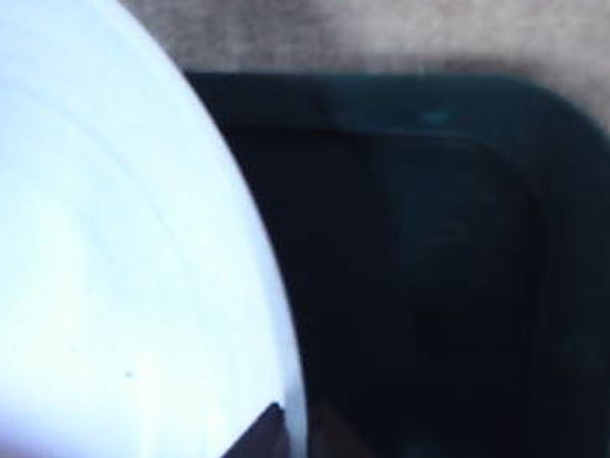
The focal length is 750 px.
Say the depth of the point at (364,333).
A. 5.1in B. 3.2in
A. 5.1in
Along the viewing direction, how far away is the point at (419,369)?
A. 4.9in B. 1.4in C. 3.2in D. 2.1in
A. 4.9in
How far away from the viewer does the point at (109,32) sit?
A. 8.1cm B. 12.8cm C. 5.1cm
B. 12.8cm
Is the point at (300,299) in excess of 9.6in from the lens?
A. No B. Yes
A. No
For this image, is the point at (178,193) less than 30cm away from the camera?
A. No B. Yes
B. Yes
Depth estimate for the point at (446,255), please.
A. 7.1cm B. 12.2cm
B. 12.2cm
